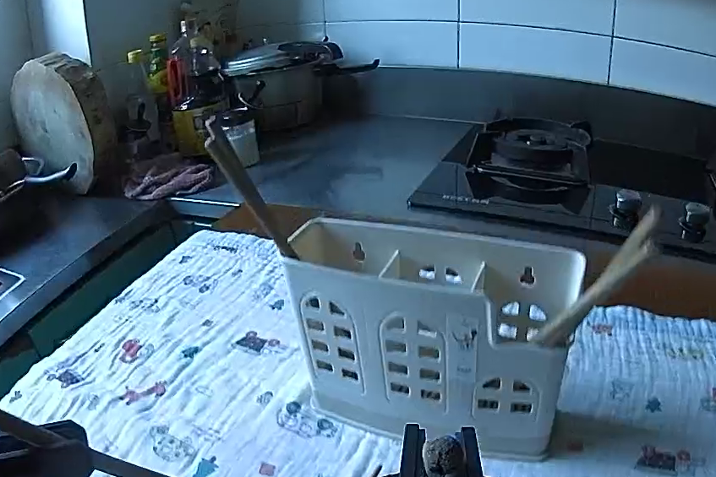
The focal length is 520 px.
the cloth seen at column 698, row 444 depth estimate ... 37.4 centimeters
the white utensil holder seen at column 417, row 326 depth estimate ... 32.1 centimeters
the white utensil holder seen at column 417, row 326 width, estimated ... 18.4 centimeters
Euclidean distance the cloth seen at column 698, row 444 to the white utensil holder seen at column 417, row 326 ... 25.1 centimeters
